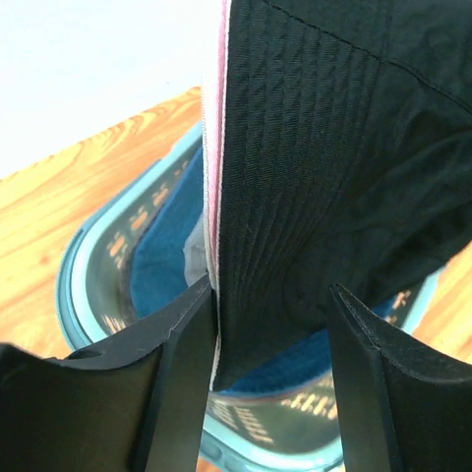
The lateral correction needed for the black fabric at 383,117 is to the right.
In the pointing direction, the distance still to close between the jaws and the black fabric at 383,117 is 68 mm.
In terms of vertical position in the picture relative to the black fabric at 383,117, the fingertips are further down.
